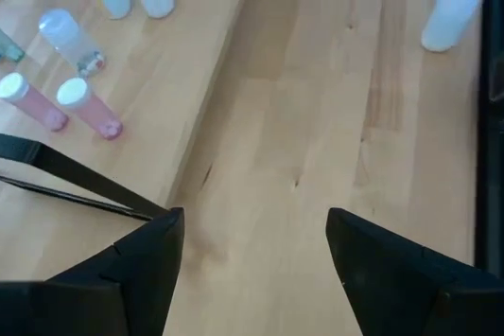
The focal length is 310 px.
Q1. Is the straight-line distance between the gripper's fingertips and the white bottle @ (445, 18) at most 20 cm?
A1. No.

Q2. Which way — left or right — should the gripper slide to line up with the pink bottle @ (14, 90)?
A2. Left.

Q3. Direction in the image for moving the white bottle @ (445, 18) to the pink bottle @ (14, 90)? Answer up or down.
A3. Down.

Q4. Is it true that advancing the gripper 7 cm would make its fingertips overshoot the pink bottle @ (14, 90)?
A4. No.

